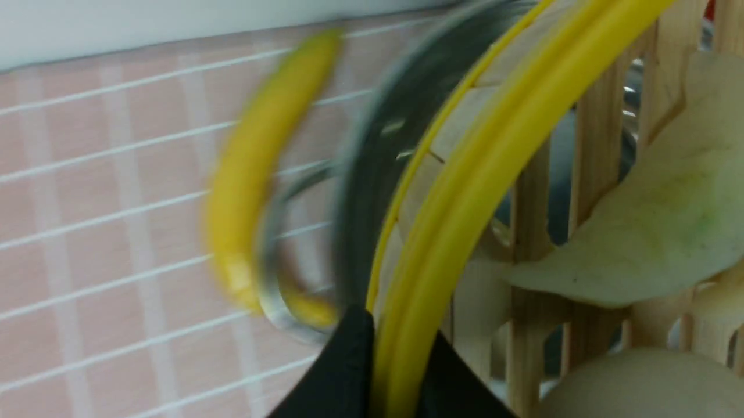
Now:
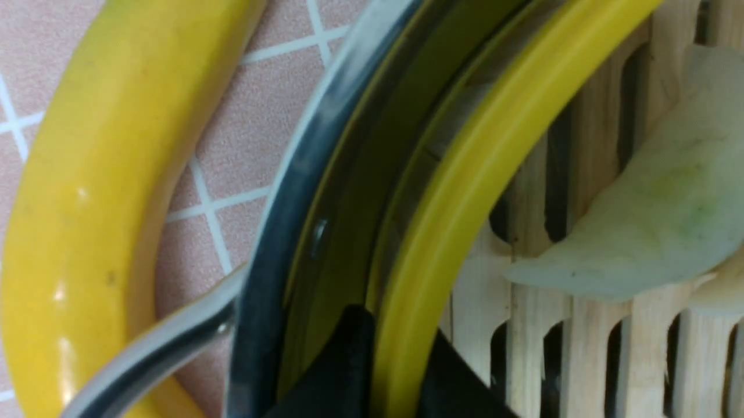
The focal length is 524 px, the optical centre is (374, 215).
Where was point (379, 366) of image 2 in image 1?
on the gripper
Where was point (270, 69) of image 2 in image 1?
[332, 104]
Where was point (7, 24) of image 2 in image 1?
[218, 82]
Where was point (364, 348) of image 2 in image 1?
on the gripper
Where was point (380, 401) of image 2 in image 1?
on the gripper
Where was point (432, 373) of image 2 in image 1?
on the gripper
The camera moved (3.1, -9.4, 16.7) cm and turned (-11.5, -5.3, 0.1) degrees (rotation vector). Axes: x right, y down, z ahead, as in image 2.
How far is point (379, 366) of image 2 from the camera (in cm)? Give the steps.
Same point in image 1: it moves with the camera, so can't triangulate
Depth ≈ 8.1 cm
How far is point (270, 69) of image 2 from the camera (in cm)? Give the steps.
Same point in image 1: (332, 104)
Lens distortion: small
Corrected for the turn = (332, 104) rotated by (11.5, 5.3, -0.1) degrees = (379, -12)
Shift in x = 379 − 270 = 109 px
Pixels from centre = 379 − 374 = 5 px
Depth = (focal length × move right − pixels from centre × move ahead) / shift = (524 × 3.1 − 5 × 16.7) / 109 = (1624.4 − 83.5) / 109 = 1540.9 / 109 = 14.1 cm
